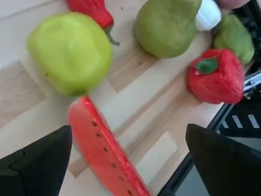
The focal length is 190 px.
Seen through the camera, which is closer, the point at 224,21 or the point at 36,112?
the point at 36,112

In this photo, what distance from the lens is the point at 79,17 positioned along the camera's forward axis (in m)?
0.154

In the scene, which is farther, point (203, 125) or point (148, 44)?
point (203, 125)

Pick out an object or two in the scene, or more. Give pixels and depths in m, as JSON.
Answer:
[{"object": "watermelon slice", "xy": [105, 153], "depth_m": 0.163}]

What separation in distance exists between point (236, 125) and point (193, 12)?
1.588 ft

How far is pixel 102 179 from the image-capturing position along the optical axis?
0.646ft

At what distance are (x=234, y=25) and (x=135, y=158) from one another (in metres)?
0.289

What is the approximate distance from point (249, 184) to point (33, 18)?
22.3 cm

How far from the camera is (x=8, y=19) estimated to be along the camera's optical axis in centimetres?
17.7

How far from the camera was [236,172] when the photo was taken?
0.073 meters

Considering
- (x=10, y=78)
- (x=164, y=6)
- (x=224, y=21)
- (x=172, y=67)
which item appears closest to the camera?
(x=10, y=78)

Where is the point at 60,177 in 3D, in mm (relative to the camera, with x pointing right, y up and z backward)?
(-34, -38, -86)

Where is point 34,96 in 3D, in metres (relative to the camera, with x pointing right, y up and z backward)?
(-0.098, 0.002, -0.182)

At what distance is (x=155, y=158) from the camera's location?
0.854ft

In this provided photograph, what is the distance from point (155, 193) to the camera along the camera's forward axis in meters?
0.252

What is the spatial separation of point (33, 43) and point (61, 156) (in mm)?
102

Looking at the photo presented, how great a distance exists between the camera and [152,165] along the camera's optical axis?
25.6 centimetres

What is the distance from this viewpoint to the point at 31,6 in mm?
192
